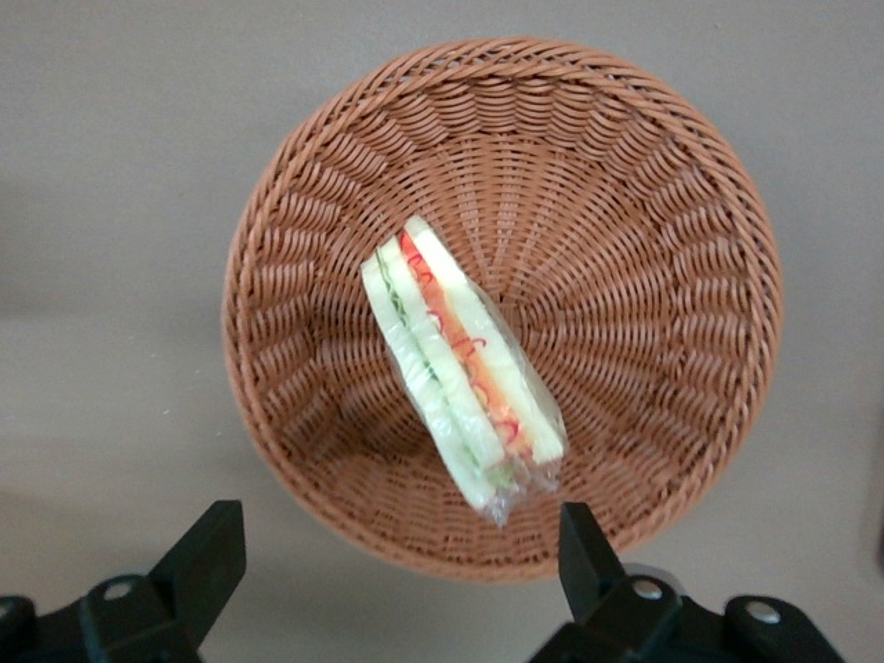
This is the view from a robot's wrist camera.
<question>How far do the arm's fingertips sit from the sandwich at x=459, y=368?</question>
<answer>8.3 cm</answer>
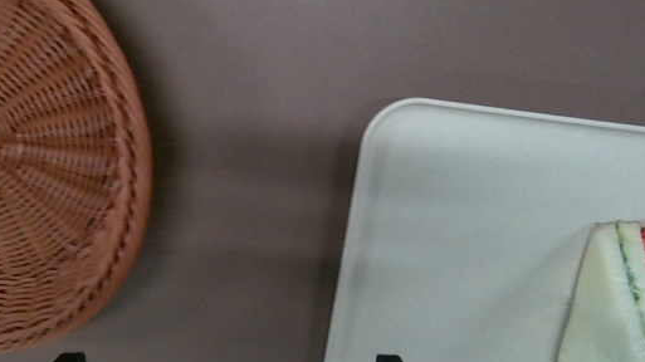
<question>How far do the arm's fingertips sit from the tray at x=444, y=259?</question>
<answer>22.2 cm</answer>
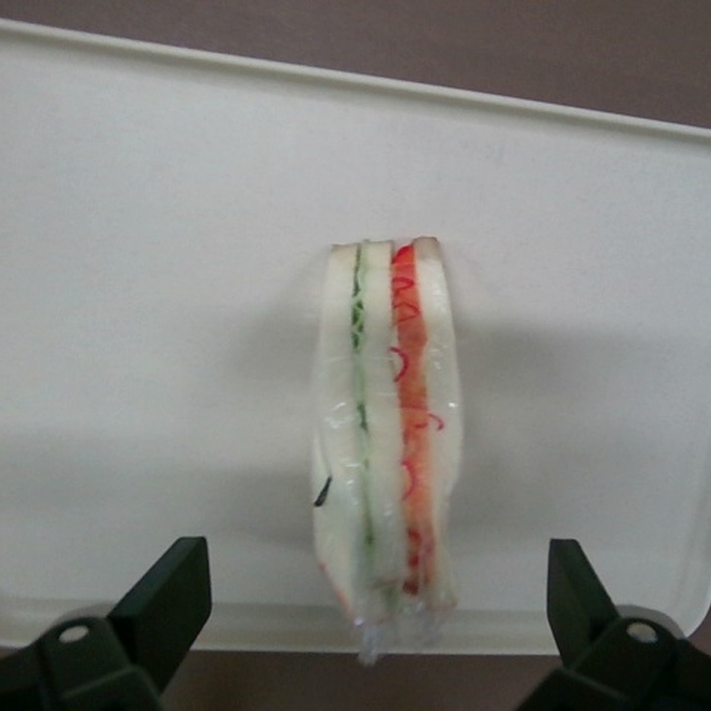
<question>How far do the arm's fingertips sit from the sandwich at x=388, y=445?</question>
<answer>4.3 cm</answer>
